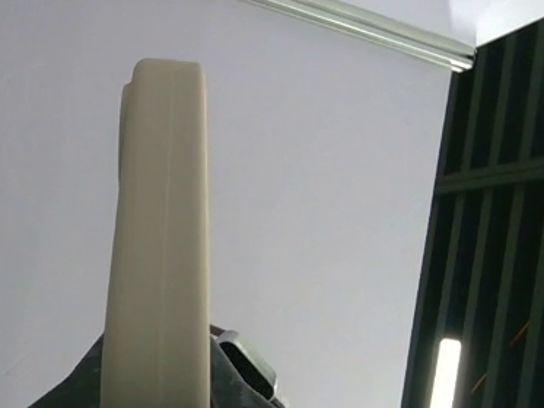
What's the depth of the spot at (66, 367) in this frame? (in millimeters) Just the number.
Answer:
794
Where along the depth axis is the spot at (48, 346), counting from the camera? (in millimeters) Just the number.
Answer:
786
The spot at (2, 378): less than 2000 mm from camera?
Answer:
yes
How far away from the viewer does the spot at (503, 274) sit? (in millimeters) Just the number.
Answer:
2412
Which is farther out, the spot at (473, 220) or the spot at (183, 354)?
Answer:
spot at (473, 220)
